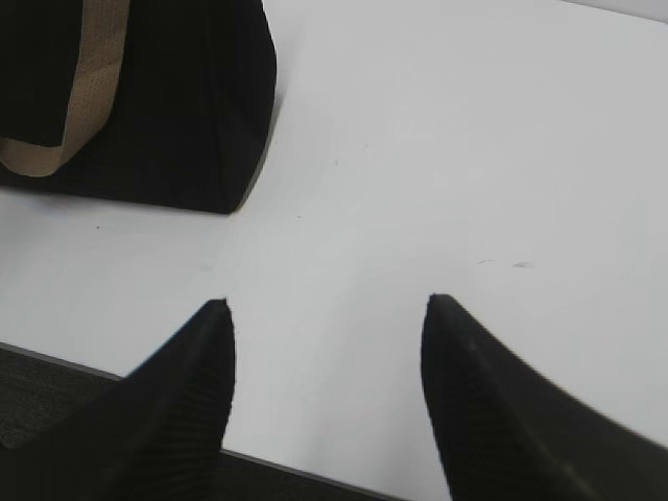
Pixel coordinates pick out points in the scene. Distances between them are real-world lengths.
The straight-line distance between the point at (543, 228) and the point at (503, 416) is 37.2 cm.
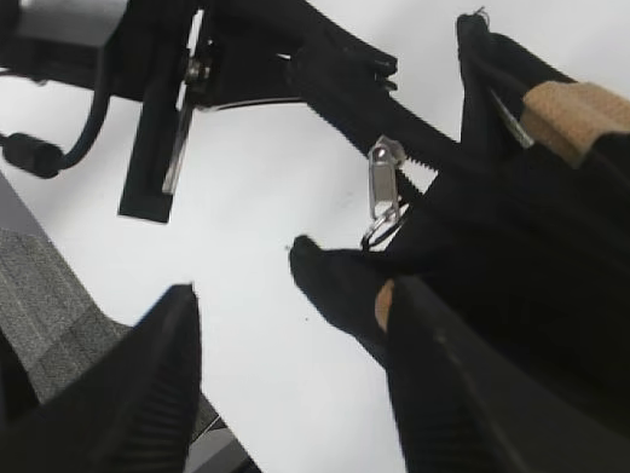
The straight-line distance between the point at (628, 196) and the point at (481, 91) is 6.1 cm.
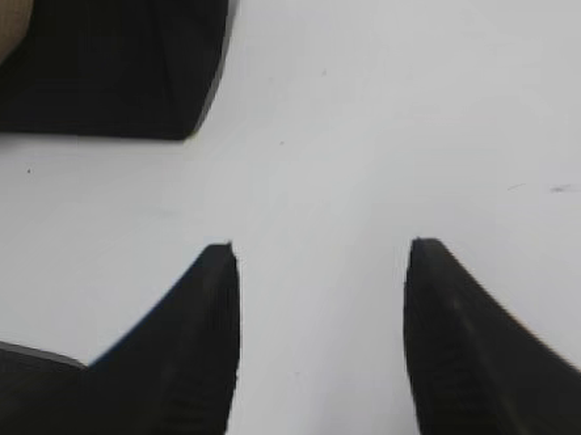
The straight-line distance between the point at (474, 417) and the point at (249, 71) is 38.3 cm.
